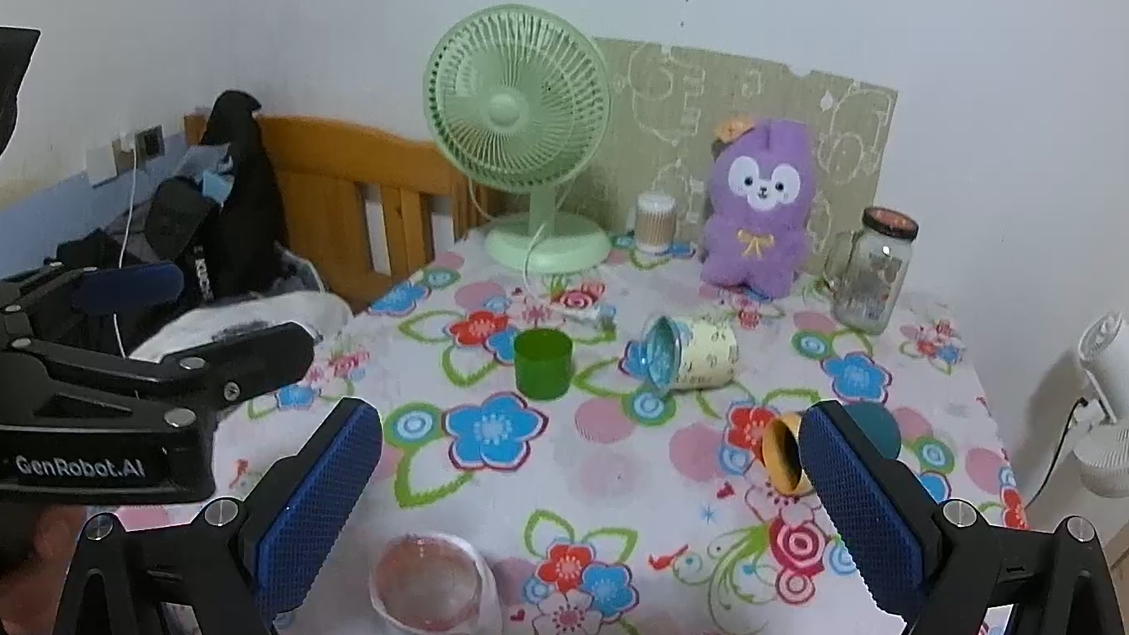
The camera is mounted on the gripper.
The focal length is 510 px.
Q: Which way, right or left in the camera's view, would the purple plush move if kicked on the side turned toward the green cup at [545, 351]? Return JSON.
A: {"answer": "right"}
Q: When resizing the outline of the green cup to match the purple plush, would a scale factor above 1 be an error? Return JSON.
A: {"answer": "no"}
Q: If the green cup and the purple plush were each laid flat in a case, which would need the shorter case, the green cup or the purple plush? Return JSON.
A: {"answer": "the green cup"}
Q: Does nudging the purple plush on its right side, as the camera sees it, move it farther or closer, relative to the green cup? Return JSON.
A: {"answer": "closer"}
